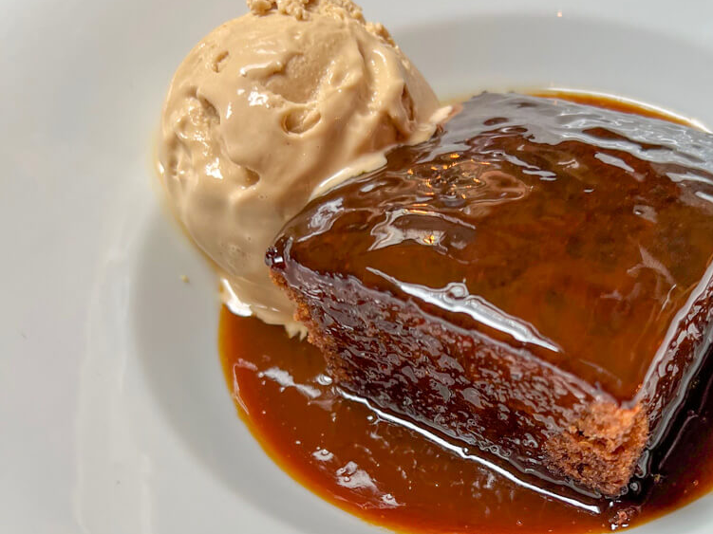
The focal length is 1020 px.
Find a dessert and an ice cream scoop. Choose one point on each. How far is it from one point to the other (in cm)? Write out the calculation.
Dessert: pixel (501, 491), depth ~ 19.3 cm
Ice cream scoop: pixel (280, 122), depth ~ 19.3 cm
Difference across the image ~ 8.1 cm
Depth difference = 19.3 - 19.3 = 0.0 cm
Distance = sqrt(difference across the image**2 + depth difference**2) = sqrt(8.1**2 + 0.0**2) = 8.1 cm
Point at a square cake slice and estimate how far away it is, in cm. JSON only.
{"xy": [532, 280], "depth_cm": 16.9}
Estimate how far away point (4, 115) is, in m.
0.203
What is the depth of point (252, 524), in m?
0.177
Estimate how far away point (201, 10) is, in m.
0.229
